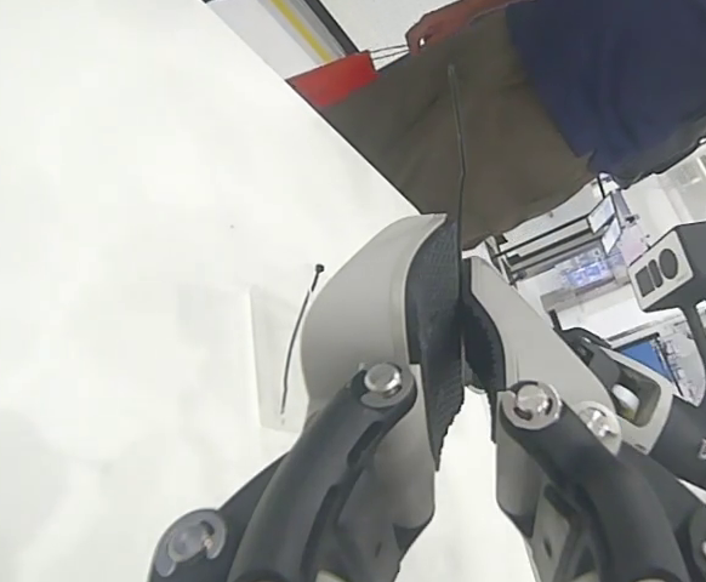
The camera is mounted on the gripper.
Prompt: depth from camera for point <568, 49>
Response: 72.0 centimetres

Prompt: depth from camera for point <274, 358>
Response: 38.5 centimetres

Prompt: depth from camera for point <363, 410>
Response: 9.0 centimetres

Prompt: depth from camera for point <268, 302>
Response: 40.0 centimetres

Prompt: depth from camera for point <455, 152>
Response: 82.0 centimetres

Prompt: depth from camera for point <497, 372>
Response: 10.3 centimetres

